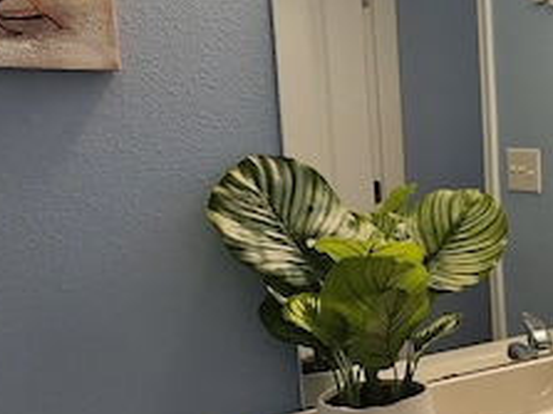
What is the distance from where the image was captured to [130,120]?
1205 millimetres

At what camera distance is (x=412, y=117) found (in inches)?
55.6

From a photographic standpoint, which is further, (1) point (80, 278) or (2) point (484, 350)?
(2) point (484, 350)

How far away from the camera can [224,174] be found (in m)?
1.24

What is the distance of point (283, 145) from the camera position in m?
1.28

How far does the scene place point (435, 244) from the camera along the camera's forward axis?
127 cm

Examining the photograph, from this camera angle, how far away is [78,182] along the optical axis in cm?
118

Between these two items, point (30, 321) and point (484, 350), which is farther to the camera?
point (484, 350)

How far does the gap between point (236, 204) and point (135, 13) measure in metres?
0.29

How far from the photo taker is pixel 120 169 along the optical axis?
1.20 metres

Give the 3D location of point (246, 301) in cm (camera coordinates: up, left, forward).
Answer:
(-14, 4, 127)

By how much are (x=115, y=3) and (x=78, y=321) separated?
429 mm

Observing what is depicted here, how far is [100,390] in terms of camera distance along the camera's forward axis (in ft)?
3.95

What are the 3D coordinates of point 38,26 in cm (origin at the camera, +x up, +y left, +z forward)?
(23, 29, 115)

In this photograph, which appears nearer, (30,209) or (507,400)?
(30,209)

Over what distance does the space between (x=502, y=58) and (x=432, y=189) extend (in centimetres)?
30

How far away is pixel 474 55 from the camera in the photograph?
149cm

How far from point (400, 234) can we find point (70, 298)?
1.52 ft

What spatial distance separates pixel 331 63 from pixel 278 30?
10 centimetres

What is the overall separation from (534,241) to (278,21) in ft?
2.11

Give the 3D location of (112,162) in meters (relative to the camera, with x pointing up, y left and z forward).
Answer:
(0.06, 0.21, 1.20)
